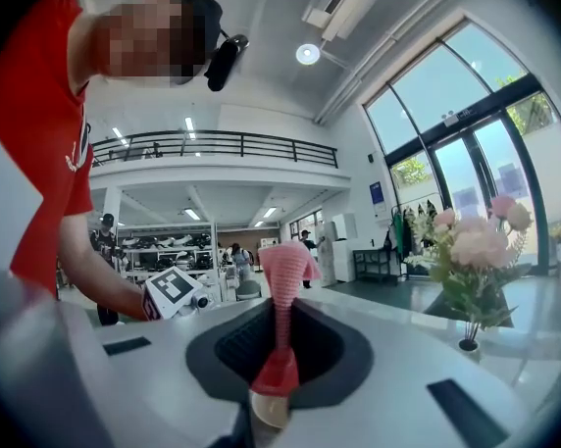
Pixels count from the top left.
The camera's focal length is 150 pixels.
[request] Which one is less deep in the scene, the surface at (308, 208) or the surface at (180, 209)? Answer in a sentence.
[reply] Of the two, the surface at (308, 208) and the surface at (180, 209), the one nearest the camera is the surface at (180, 209).
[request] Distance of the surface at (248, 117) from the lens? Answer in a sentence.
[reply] The distance from the camera to the surface at (248, 117) is 3.42m.
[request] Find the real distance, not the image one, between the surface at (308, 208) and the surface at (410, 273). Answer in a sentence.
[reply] The surface at (308, 208) and the surface at (410, 273) are 3.75m apart.
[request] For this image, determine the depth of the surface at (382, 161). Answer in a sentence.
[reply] The camera's distance to the surface at (382, 161) comes out to 2.66m.
